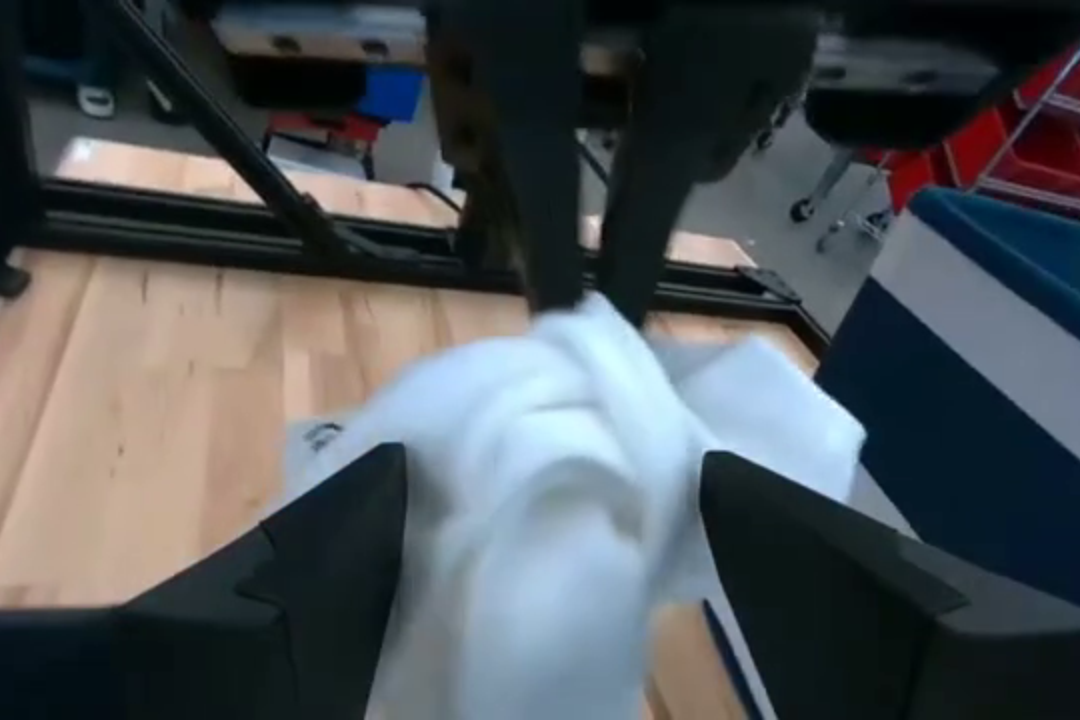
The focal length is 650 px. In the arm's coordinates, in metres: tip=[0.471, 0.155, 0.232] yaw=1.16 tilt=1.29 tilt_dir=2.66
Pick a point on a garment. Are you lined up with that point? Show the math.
Garment: pixel (553, 441)
Where the gripper would land if lowered straight down: (558, 474)
Error right in the image: about -0.005 m
Error up in the image: about -0.006 m (as if seen from straight overhead; perspective puts the point's pixel above the landing spot)
Image right, in the arm's axes = (cos(yaw), sin(yaw)) = (cos(1.16), sin(1.16)) = (0.399, 0.917)
Image up, in the arm's axes = (-sin(yaw), cos(yaw)) = (-0.917, 0.399)
Move = error right * image right + error up * image up = -0.005 * (0.399, 0.917) + (-0.006) * (-0.917, 0.399) = (0.004, -0.007) m
Target = tip + move = (0.471, 0.155) + (0.004, -0.007) = (0.475, 0.148) m
Distance to move = sqrt(0.004^2 + (-0.007)^2) = 0.008 m
Lined up (within 0.02 m)? 0.008 < 0.02, so yes
